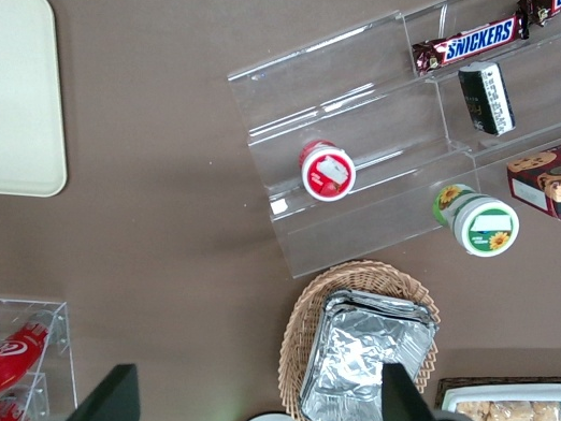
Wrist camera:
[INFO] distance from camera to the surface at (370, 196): 59.1 cm
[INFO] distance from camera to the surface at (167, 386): 68.5 cm
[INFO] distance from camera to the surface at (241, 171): 59.2 cm
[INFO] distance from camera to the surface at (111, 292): 63.8 cm
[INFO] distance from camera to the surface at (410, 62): 55.4 cm
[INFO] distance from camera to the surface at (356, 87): 55.8 cm
